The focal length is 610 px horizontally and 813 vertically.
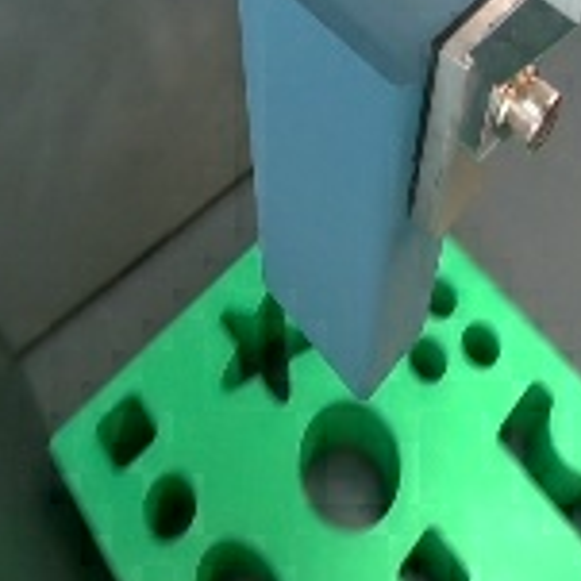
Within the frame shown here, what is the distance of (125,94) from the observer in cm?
40.3

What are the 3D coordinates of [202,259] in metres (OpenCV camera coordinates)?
(-0.061, -0.017, 0.426)

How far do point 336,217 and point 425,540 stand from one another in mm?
209

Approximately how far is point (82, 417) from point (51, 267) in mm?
103

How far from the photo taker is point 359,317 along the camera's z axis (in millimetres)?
167

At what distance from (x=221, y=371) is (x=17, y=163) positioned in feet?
0.55

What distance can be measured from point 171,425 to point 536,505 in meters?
0.19

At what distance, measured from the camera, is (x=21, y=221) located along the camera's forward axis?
38.5 centimetres

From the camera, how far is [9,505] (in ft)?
0.97

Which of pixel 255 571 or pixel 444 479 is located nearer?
pixel 444 479

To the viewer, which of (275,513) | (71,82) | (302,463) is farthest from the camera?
(71,82)

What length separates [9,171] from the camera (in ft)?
1.24

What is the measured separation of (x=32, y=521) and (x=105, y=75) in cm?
21.2

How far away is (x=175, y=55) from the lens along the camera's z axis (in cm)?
41.4

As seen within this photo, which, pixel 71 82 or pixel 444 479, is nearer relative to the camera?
pixel 444 479

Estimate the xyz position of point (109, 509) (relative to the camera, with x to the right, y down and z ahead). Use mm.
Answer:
(-89, 81, 308)

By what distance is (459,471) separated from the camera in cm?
31.1

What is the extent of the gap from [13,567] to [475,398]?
23.1 centimetres

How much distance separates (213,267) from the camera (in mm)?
423

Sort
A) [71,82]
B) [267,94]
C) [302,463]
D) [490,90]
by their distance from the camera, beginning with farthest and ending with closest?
1. [71,82]
2. [302,463]
3. [267,94]
4. [490,90]

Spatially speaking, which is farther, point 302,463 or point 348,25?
point 302,463

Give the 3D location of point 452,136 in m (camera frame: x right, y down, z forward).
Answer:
(0.030, -0.022, 0.111)

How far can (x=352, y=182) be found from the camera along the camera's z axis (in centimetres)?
13.6
